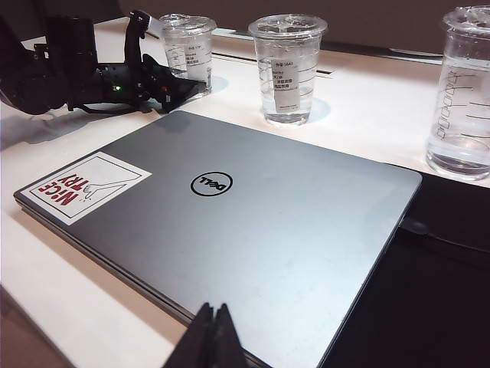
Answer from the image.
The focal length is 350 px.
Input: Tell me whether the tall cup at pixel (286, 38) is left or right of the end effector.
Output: right
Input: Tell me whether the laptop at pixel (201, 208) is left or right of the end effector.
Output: left
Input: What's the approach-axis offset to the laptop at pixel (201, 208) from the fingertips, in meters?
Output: 0.181
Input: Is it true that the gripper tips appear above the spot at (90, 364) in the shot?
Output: yes
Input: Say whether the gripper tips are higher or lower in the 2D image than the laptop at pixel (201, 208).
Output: lower
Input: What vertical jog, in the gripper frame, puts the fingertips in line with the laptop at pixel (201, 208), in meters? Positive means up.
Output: -0.094
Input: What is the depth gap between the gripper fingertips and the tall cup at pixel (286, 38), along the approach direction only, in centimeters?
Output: 36.1
